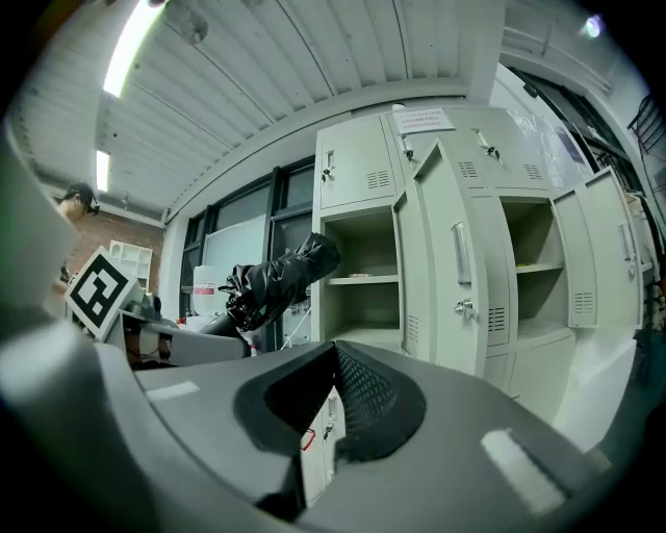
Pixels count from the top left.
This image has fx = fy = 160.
The image puts the spot at pixel (224,225) at a depth of 219.2 cm.
The Euclidean distance from the spot at pixel (362,162) to the spot at pixel (265,292) measures 52.2 cm.
The distance between the lens and the spot at pixel (364,286) is 82.3 cm.
